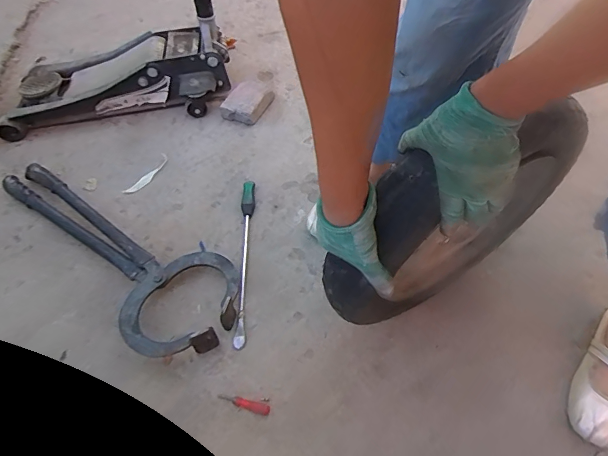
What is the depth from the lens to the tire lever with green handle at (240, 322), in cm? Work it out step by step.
Edge pixels: (250, 181), (237, 349)
True size across the line of sight ~ 35.8 cm
Size in the image = sqrt((250 - 237)**2 + (349 - 181)**2) = 169 px
Focal length ~ 400 px
Depth = focal length * true size / size in the image = 400 * 35.8 / 169 = 84.7 cm
